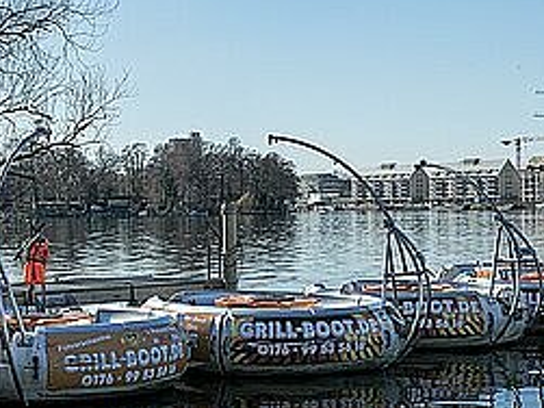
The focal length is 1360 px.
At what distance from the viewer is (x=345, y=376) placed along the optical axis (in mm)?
22787

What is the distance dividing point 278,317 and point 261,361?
768mm

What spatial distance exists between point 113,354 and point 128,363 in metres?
0.28

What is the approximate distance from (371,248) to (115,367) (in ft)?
198

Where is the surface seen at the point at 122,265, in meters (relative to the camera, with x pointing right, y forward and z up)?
(-6.14, 55.46, -2.54)

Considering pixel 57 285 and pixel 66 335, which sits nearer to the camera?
pixel 66 335

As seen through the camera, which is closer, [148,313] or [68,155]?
[148,313]

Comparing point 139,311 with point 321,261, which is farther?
point 321,261

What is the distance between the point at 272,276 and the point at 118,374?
1178 inches

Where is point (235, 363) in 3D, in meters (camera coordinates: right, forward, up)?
(-0.60, 22.03, -2.58)

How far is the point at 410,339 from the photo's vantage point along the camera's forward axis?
24.1 metres

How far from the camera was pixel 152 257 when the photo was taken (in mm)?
63238

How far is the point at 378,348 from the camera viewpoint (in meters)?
22.9

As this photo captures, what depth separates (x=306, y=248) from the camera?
75921 millimetres

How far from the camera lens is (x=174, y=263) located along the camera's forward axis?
186ft

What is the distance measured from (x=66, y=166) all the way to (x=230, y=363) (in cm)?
1943

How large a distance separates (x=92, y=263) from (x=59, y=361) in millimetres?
38604

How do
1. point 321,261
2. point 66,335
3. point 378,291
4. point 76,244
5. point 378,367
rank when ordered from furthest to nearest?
point 76,244
point 321,261
point 378,291
point 378,367
point 66,335

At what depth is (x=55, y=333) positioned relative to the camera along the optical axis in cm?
1896

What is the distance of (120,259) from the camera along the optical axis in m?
61.4

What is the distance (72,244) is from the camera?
7896 cm

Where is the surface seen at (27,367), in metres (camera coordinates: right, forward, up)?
(-3.40, 18.68, -2.27)

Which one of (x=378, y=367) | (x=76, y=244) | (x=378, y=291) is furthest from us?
(x=76, y=244)
